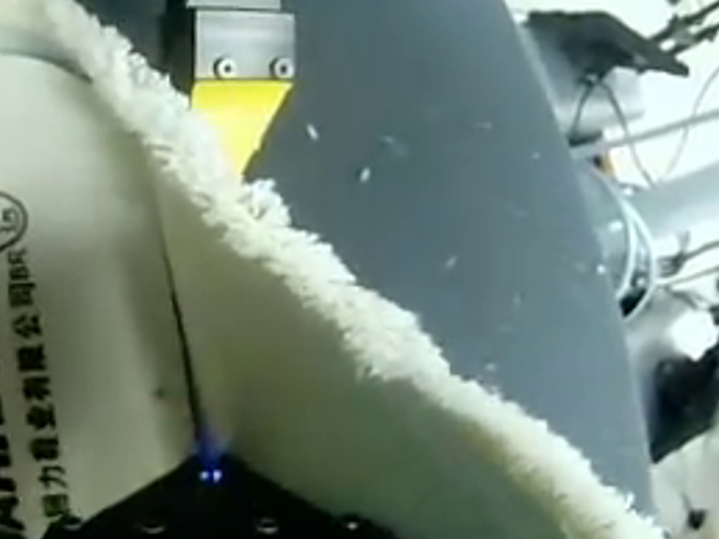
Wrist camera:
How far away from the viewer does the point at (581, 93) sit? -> 945 mm.
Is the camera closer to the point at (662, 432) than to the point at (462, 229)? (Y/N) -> N.
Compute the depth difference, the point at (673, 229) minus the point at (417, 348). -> 823 mm.
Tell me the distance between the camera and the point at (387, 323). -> 84 mm.
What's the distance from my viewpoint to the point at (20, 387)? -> 86 mm.
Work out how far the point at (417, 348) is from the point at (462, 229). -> 97 mm.
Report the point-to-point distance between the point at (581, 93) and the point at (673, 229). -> 277 mm.
